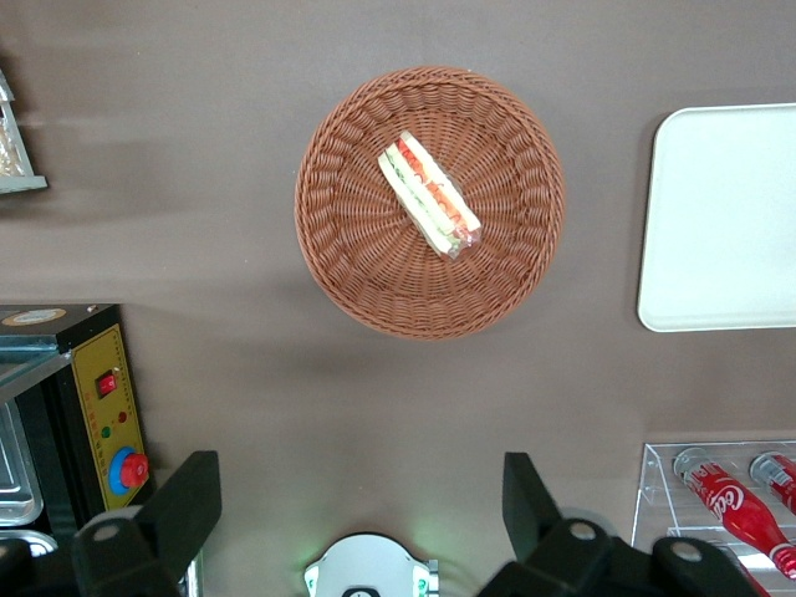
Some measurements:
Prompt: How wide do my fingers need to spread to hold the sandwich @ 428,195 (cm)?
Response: It measures about 5.2 cm.

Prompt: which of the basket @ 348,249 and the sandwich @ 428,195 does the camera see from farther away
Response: The basket lies farther out.

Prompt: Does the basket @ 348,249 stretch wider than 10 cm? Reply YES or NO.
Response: YES.

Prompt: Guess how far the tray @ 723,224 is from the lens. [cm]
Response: 57.6 cm from the camera.

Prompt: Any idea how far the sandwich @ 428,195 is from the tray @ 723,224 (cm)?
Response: Estimated: 37.2 cm.

